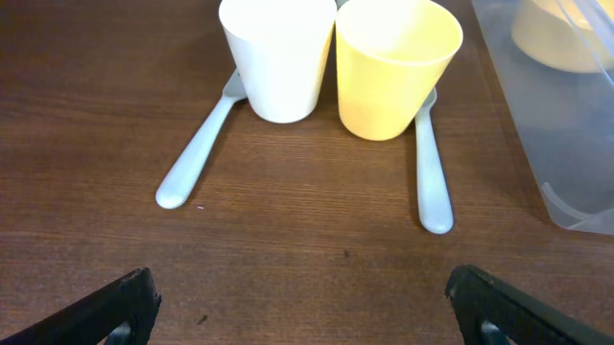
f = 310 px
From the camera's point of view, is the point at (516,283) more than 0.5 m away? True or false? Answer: false
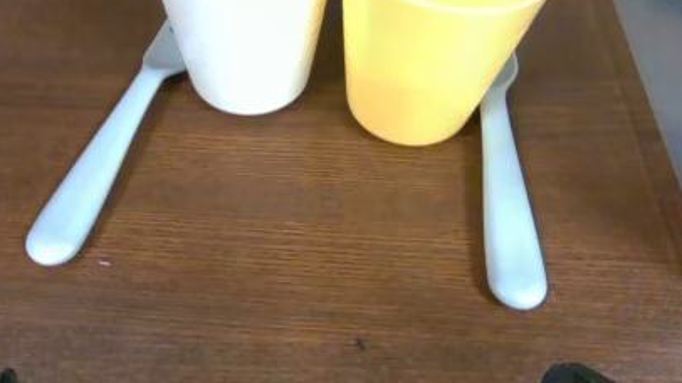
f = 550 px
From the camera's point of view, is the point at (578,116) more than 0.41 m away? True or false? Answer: false
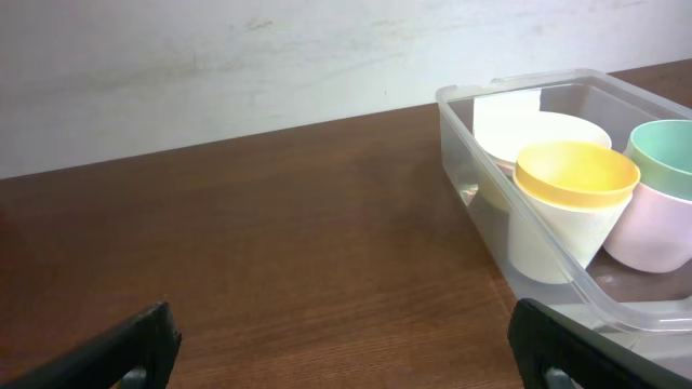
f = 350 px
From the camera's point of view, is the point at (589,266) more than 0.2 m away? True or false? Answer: true
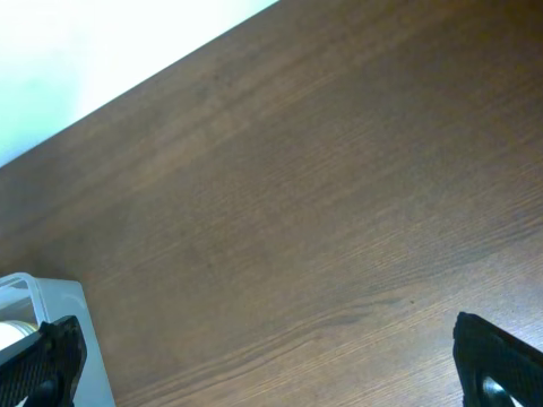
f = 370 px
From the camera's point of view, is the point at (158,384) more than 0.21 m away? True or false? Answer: true
